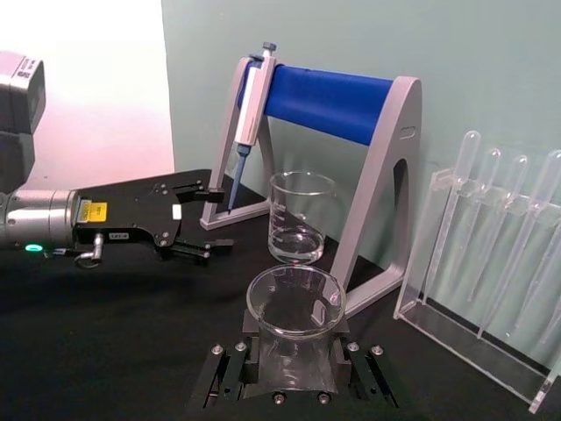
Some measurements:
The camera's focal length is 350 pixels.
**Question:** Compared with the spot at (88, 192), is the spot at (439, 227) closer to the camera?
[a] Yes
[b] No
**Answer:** a

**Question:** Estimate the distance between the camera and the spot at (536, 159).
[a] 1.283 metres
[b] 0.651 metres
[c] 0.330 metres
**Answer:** c

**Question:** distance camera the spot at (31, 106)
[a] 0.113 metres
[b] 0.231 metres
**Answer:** b

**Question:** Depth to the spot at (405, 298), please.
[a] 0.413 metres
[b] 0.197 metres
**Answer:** a

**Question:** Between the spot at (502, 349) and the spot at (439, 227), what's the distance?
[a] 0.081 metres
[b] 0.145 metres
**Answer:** b

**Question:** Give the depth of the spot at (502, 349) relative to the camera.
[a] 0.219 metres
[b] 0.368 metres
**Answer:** b

